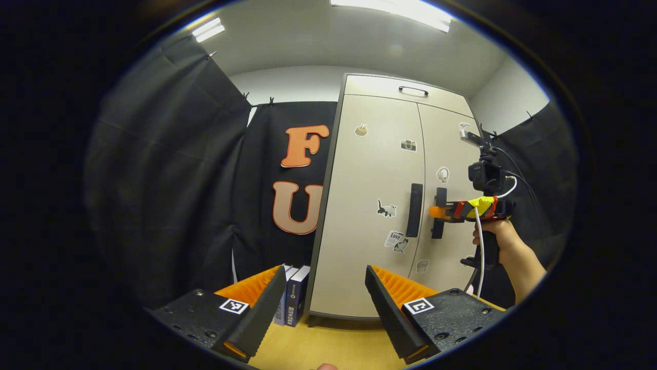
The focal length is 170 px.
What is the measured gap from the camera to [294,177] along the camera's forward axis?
3.124 feet

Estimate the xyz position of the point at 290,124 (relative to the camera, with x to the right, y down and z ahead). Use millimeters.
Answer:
(-241, -475, 999)

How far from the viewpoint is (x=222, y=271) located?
0.719 meters

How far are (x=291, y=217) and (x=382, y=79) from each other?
0.929 metres

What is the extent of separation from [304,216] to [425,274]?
0.720m

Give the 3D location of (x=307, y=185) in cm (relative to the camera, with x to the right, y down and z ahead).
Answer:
(-11.5, -0.9, 94.1)

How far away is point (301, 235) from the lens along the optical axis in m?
0.935

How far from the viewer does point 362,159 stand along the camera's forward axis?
0.430m

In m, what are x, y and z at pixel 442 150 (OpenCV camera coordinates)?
(0.353, -0.126, 0.403)

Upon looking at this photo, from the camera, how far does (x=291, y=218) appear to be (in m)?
0.941

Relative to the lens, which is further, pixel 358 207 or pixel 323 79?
pixel 323 79

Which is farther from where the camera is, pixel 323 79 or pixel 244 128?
pixel 323 79

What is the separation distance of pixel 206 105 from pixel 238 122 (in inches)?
12.87

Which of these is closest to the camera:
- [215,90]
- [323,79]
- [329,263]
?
[329,263]

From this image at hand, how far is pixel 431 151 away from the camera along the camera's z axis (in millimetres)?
407

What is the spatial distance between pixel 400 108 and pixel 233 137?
0.889 metres

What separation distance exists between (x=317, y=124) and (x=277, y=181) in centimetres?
47.6

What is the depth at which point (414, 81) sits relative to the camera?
0.476 meters

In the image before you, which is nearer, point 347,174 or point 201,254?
point 347,174

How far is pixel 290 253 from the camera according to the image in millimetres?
940

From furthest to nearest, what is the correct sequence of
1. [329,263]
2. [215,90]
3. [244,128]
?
1. [244,128]
2. [215,90]
3. [329,263]

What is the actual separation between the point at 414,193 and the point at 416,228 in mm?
96

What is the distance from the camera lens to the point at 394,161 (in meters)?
0.416
